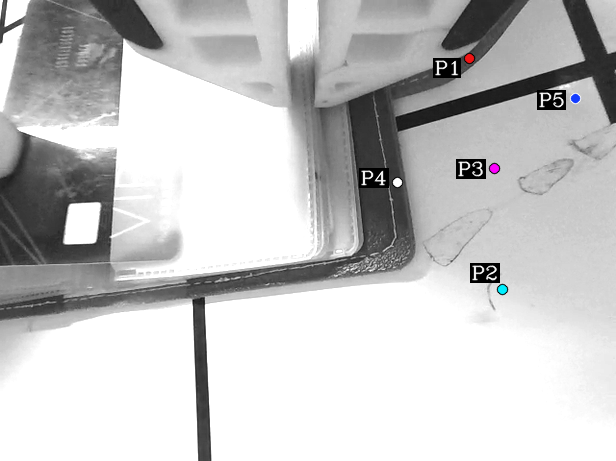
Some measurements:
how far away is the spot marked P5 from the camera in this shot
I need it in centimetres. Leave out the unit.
7.8

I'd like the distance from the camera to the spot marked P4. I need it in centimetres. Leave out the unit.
8.5

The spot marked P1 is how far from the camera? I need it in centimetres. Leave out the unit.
8.7

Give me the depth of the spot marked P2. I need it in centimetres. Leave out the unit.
7.5

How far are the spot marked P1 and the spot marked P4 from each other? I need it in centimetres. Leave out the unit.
3.4

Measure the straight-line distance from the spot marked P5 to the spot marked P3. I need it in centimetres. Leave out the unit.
2.1

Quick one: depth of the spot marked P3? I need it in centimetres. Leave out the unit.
8.0

